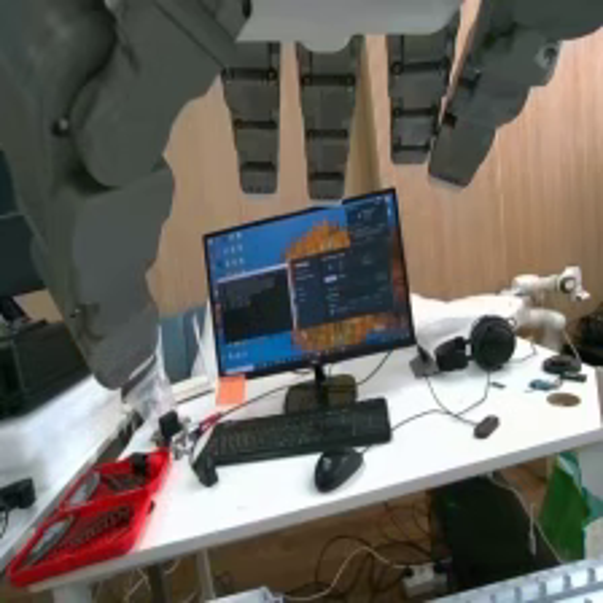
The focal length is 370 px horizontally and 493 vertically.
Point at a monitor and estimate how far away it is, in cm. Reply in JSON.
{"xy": [316, 286], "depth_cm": 100.4}
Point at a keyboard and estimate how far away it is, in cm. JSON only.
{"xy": [367, 421], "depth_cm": 82.6}
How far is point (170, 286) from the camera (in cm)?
261.5
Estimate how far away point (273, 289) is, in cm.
101.6
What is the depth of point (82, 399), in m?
1.027
